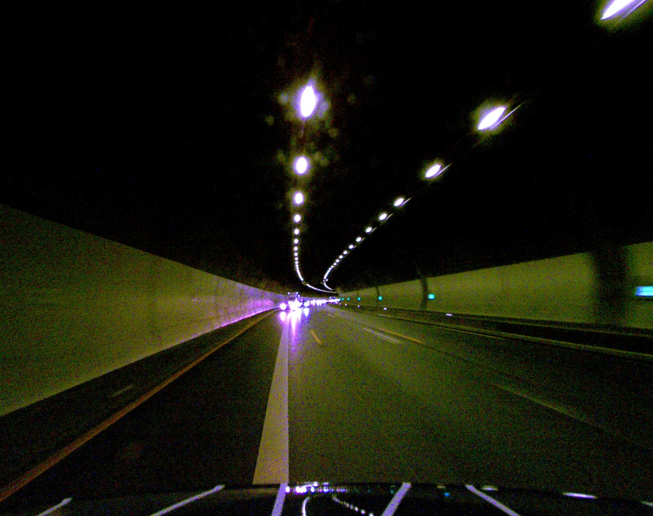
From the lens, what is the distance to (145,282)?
10106 mm

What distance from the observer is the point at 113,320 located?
807cm

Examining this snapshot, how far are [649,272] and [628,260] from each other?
0.88 m

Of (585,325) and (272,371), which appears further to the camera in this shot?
(585,325)

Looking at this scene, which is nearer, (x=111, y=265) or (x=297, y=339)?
(x=111, y=265)

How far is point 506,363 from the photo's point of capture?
30.2ft

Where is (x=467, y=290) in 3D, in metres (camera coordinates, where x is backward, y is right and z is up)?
(-26.74, 9.79, -2.45)

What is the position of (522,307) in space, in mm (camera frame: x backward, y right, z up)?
(-20632, 10386, -2809)

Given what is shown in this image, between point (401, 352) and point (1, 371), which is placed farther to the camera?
point (401, 352)

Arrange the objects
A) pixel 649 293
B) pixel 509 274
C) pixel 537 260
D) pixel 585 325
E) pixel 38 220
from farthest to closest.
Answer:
pixel 509 274, pixel 537 260, pixel 585 325, pixel 649 293, pixel 38 220

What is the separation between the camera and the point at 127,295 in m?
8.94

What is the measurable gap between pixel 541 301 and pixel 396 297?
85.1ft

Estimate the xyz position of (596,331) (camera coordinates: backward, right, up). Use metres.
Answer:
(-15.39, 10.54, -3.02)

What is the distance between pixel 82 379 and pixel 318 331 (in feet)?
42.1

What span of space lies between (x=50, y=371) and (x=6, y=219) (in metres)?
2.62

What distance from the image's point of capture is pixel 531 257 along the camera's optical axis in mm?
19604

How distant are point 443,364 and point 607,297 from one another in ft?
34.0

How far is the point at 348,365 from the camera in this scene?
887cm

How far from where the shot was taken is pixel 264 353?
10848 millimetres

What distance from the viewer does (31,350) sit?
5.24m

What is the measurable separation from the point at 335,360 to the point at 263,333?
8342 mm

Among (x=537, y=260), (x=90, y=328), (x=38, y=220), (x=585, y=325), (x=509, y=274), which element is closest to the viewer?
(x=38, y=220)

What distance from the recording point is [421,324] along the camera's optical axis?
66.4 ft
